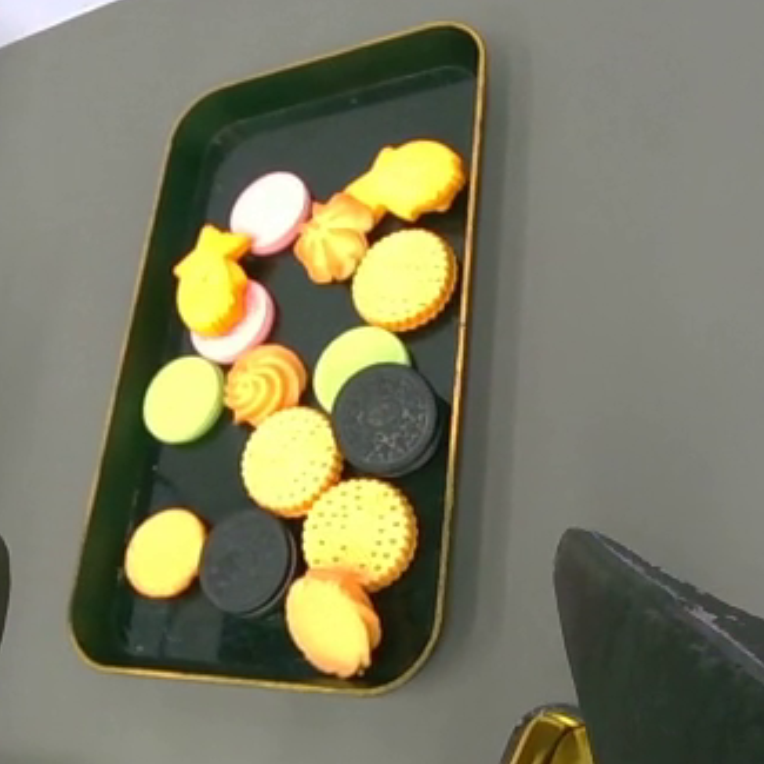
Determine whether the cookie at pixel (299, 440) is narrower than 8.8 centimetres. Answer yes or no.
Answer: Yes
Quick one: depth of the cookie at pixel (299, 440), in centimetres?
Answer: Estimated at 39.8 centimetres.
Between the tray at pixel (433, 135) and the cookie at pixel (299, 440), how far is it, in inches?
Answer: About 6.5 inches.
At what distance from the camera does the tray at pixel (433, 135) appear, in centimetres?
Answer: Roughly 44.2 centimetres.
